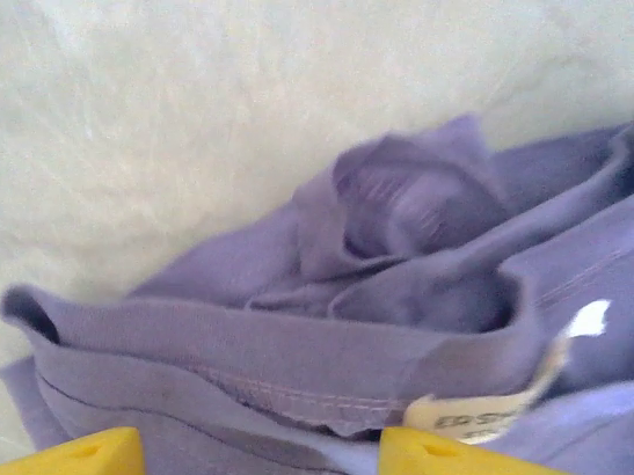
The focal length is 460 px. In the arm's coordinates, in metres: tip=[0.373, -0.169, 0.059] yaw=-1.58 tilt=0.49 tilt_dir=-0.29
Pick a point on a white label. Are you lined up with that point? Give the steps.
White label: at (472, 415)
Going straight down, the gripper lands at: (255, 439)
Gap right in the picture ~ 0.041 m
Gap up in the picture ~ 0.007 m
Picture right, in the arm's axes = (cos(yaw), sin(yaw)) = (cos(-1.58), sin(-1.58)) = (-0.009, -1.000)
Picture up, in the arm's axes = (-sin(yaw), cos(yaw)) = (1.000, -0.009)
Move = gap right * picture right + gap up * picture up = 0.041 * (-0.009, -1.000) + 0.007 * (1.000, -0.009) = (0.007, -0.041) m
Target = tip + move = (0.373, -0.169) + (0.007, -0.041) = (0.380, -0.210) m
Distance to move = sqrt(0.007**2 + (-0.041)**2) = 0.042 m
Lined up (within 0.02 m)? 0.042 >= 0.02, so no
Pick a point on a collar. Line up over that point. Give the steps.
Collar: at (298, 371)
Going straight down, the gripper lands at: (255, 439)
Gap right in the picture ~ 0.009 m
Gap up in the picture ~ 0.016 m
Picture right, in the arm's axes = (cos(yaw), sin(yaw)) = (cos(-1.58), sin(-1.58)) = (-0.009, -1.000)
Picture up, in the arm's axes = (-sin(yaw), cos(yaw)) = (1.000, -0.009)
Move = gap right * picture right + gap up * picture up = 0.009 * (-0.009, -1.000) + 0.016 * (1.000, -0.009) = (0.016, -0.009) m
Target = tip + move = (0.373, -0.169) + (0.016, -0.009) = (0.389, -0.178) m
Distance to move = sqrt(0.016**2 + (-0.009)**2) = 0.018 m
Lined up before the move (within 0.02 m)? 0.018 < 0.02, so yes
